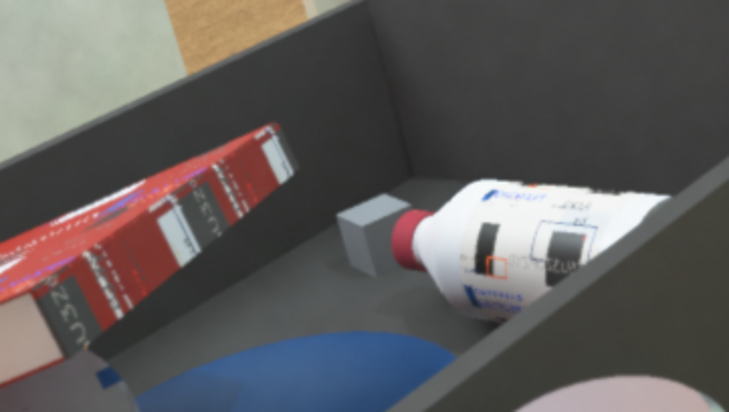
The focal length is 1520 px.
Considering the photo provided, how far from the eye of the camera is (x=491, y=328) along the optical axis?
726mm

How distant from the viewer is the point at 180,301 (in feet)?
2.767

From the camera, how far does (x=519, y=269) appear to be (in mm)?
671

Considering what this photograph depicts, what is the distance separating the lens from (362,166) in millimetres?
926

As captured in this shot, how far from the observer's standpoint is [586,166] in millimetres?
848

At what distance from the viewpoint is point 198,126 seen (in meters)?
0.842

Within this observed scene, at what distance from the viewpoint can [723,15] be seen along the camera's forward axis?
2.419 ft

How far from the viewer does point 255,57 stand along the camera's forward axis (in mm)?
864

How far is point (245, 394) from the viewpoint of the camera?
0.704 metres
